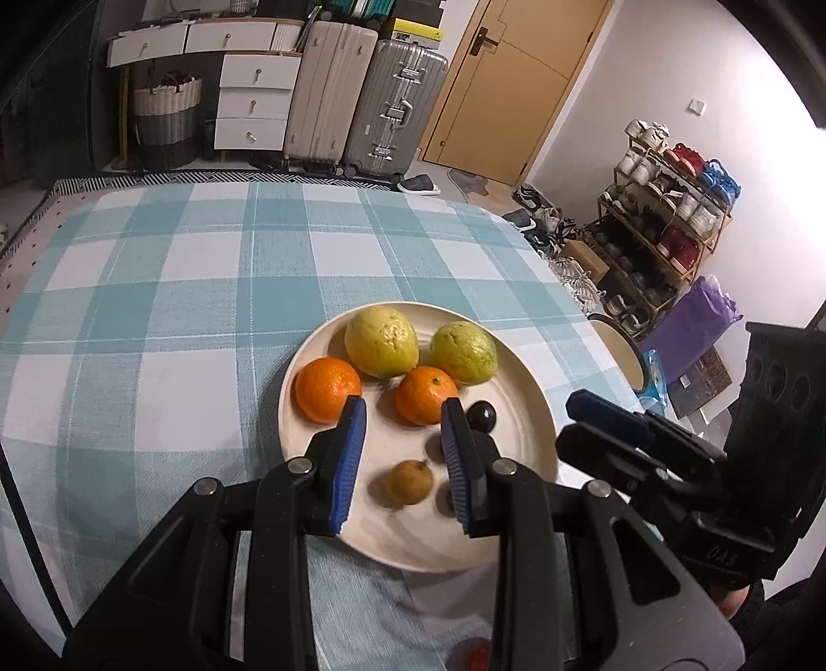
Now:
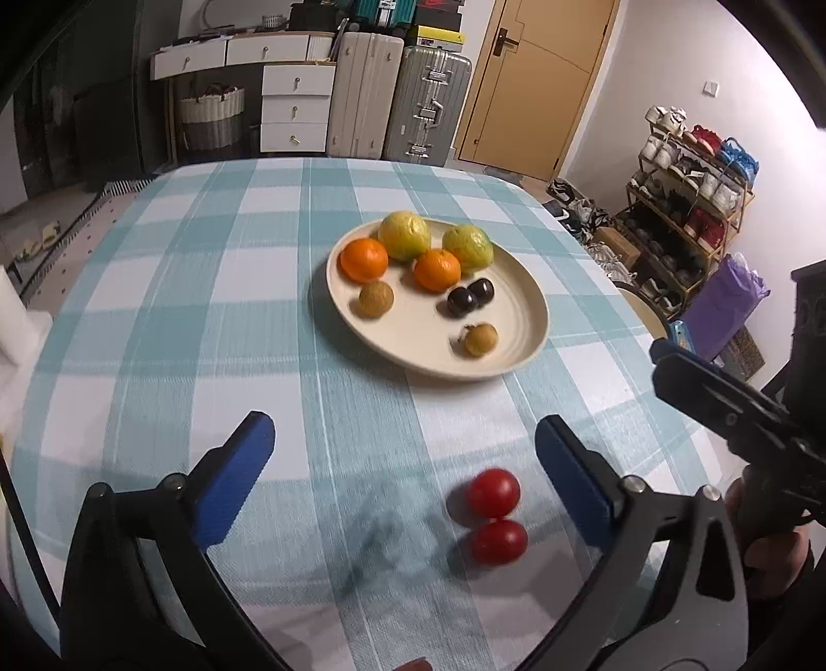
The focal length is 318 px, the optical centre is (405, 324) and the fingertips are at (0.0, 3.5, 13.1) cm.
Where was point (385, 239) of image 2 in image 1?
[356, 350]
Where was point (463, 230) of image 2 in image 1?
[463, 337]
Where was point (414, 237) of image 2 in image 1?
[396, 352]
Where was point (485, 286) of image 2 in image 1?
[486, 412]
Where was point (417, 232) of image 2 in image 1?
[401, 343]
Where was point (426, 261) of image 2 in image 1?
[413, 390]
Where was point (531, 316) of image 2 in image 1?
[535, 433]
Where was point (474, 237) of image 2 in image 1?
[476, 348]
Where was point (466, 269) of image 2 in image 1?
[462, 386]
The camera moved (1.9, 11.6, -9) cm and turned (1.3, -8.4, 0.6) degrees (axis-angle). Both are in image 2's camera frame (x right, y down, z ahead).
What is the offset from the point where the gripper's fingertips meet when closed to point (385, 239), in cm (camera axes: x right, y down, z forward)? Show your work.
Match in image 1: (356, 350)
Lens distortion: small
With the camera's turn undone = (356, 350) rotated by (-1.3, 8.4, -0.6) degrees = (403, 357)
Parallax in y = 357 - 239 = 118 px
Pixels from centre = 357 - 324 = 33 px
Depth = (focal length * move down - pixels from centre * move ahead) / parallax = (318 * 11.6 - 33 * (-9)) / 118 = (3688.8 - (-297)) / 118 = 3985.8 / 118 = 33.8 cm
Right of the camera ~ -2.2 cm
Down from the camera ~ -9.2 cm
Offset = (right, down, depth) - fingertips = (-2.2, -9.2, 33.8) - (0.0, 3.5, 13.1) = (-2.2, -12.7, 20.7) cm
Would the fingertips close on that exact spot? no
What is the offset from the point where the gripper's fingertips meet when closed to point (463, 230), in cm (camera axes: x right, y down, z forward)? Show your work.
Match in image 1: (463, 337)
Lens distortion: small
With the camera's turn undone = (463, 337) rotated by (-1.3, 8.4, -0.6) degrees = (513, 344)
Parallax in y = 344 - 230 = 114 px
Pixels from centre = 344 - 324 = 20 px
Depth = (focal length * move down - pixels from centre * move ahead) / parallax = (318 * 11.6 - 20 * (-9)) / 114 = (3688.8 - (-180)) / 114 = 3868.8 / 114 = 33.9 cm
Right of the camera ~ 6.4 cm
Down from the camera ~ -10.4 cm
Offset = (right, down, depth) - fingertips = (6.4, -10.4, 33.9) - (0.0, 3.5, 13.1) = (6.4, -13.9, 20.8) cm
Would the fingertips close on that exact spot? no
